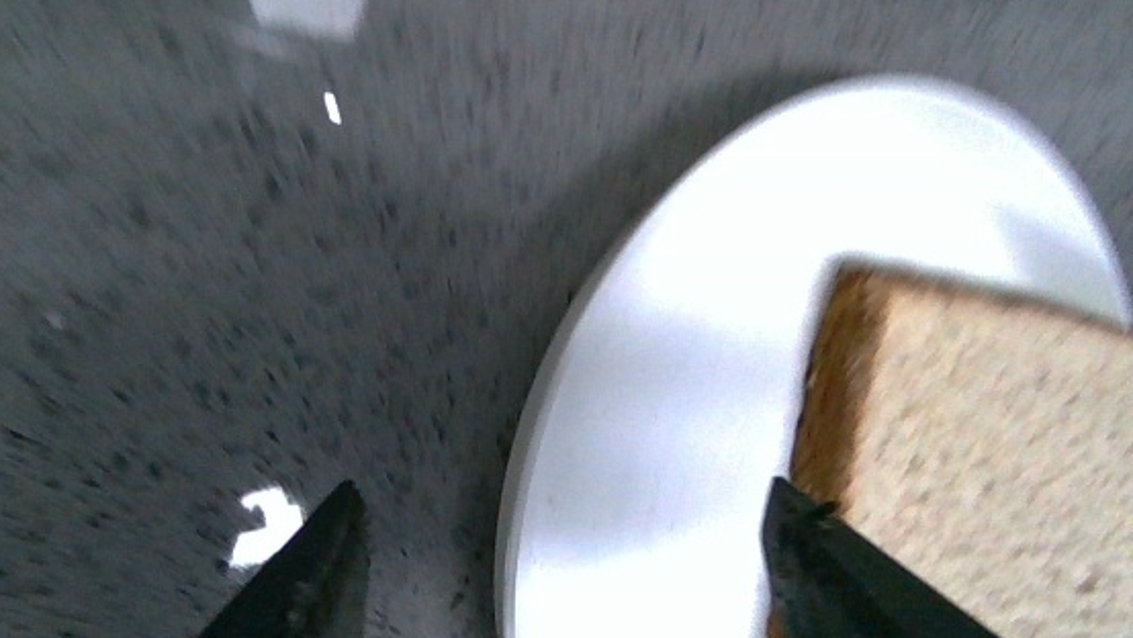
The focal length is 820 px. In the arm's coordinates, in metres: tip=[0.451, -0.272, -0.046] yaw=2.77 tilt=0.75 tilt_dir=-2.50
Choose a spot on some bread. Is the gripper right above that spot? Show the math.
Bread: pixel (966, 424)
Going straight down, the gripper lands at: (426, 485)
Error right in the picture: about 0.110 m
Error up in the picture: about 0.013 m
Picture right, in the arm's axes = (cos(yaw), sin(yaw)) = (cos(2.77), sin(2.77)) = (-0.932, 0.363)
Picture up, in the arm's axes = (-sin(yaw), cos(yaw)) = (-0.363, -0.932)
Move = error right * picture right + error up * picture up = 0.110 * (-0.932, 0.363) + 0.013 * (-0.363, -0.932) = (-0.107, 0.028) m
Target = tip + move = (0.451, -0.272) + (-0.107, 0.028) = (0.344, -0.244) m
Distance to move = sqrt((-0.107)^2 + 0.028^2) = 0.111 m
Lined up (within 0.02 m)? 0.111 >= 0.02, so no
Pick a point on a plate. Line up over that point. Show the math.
Plate: pixel (653, 440)
Going straight down, the gripper lands at: (426, 485)
Error right in the picture: about 0.043 m
Error up in the picture: about 0.008 m
Picture right, in the arm's axes = (cos(yaw), sin(yaw)) = (cos(2.77), sin(2.77)) = (-0.932, 0.363)
Picture up, in the arm's axes = (-sin(yaw), cos(yaw)) = (-0.363, -0.932)
Move = error right * picture right + error up * picture up = 0.043 * (-0.932, 0.363) + 0.008 * (-0.363, -0.932) = (-0.043, 0.008) m
Target = tip + move = (0.451, -0.272) + (-0.043, 0.008) = (0.408, -0.264) m
Distance to move = sqrt((-0.043)^2 + 0.008^2) = 0.044 m
Lined up before the move (within 0.02 m)? 0.044 >= 0.02, so no
